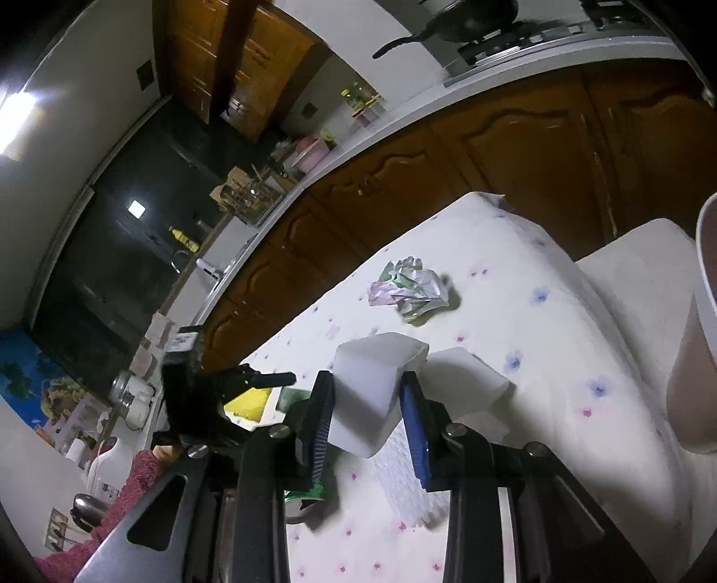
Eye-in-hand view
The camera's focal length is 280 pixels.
Prompt: Along the viewing direction, how far away is pixel 182,150? In meters, please.
Response: 1.52 meters

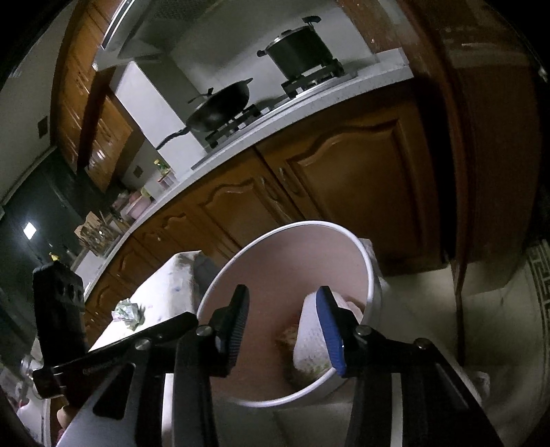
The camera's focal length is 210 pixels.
Prompt: Along the viewing direction, how far away is pixel 349,113? In meters, please.
Response: 0.42 meters

